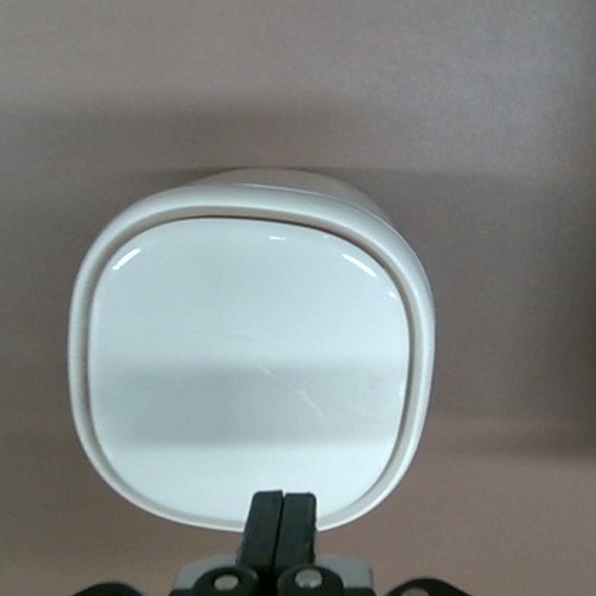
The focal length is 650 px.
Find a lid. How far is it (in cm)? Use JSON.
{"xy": [246, 351], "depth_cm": 22.5}
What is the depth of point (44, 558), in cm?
41.4
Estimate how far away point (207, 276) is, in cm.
21.8
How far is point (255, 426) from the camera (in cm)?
23.3
